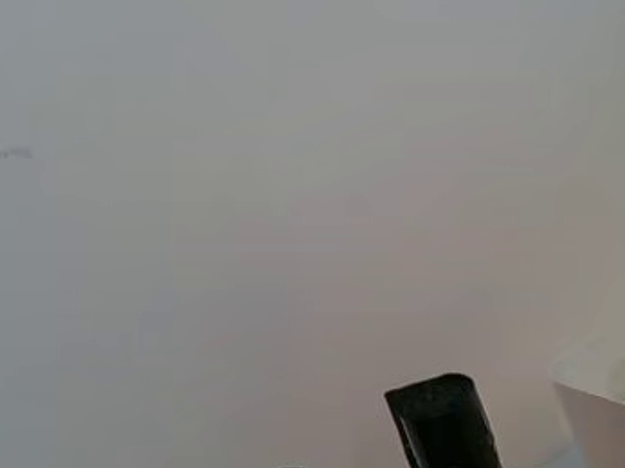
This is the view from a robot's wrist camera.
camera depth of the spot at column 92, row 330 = 43 centimetres
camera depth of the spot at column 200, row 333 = 45 centimetres
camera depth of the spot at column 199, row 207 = 45 centimetres
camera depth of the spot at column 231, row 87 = 45 centimetres
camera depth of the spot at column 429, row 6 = 49 centimetres
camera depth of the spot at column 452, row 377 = 38 centimetres
